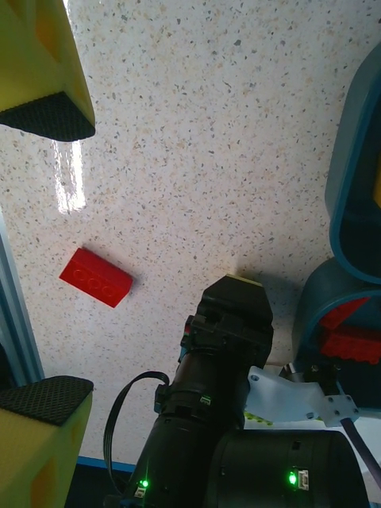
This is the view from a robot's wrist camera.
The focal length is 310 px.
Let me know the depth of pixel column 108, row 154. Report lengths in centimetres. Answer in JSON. {"value_cm": 24.9}
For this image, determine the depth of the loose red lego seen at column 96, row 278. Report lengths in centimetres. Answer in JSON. {"value_cm": 30.1}
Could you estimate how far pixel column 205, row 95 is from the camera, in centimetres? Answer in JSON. {"value_cm": 21.9}
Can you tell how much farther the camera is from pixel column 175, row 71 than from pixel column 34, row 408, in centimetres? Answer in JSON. {"value_cm": 13.5}
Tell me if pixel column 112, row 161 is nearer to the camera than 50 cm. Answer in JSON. {"value": true}
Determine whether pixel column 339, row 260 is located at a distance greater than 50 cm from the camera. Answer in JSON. {"value": false}
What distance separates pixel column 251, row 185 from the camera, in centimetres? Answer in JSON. {"value_cm": 25.5}
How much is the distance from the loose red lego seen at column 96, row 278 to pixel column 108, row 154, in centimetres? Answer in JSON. {"value_cm": 11.9}
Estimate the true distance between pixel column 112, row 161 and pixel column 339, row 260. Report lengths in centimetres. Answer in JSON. {"value_cm": 19.0}
